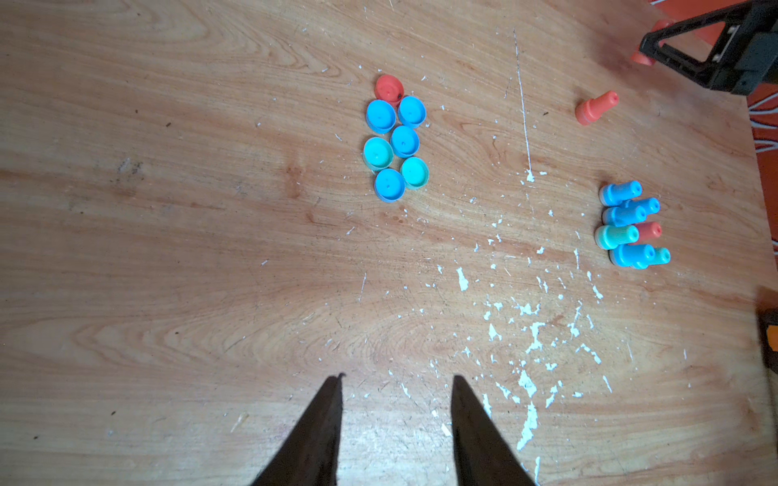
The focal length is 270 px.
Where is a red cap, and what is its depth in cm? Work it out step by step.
Location: (390, 92)
Opposite edges: (376, 82), (402, 96)
Size in pixels = √((402 - 376)² + (96 - 82)²) = 30 px
Physical size ≈ 2.6 cm
Distance from the camera = focal length × physical size / size in pixels = 270 × 2.6 / 30 = 23.4 cm
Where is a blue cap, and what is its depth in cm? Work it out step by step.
Location: (382, 118)
Opposite edges: (371, 129), (389, 104)
Size in pixels = √((389 - 371)² + (129 - 104)²) = 31 px
Physical size ≈ 2.9 cm
Distance from the camera = focal length × physical size / size in pixels = 270 × 2.9 / 31 = 25.3 cm
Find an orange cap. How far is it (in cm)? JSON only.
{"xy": [590, 110], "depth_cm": 33.0}
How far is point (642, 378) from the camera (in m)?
0.308
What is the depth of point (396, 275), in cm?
22.9
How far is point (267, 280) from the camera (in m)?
0.196
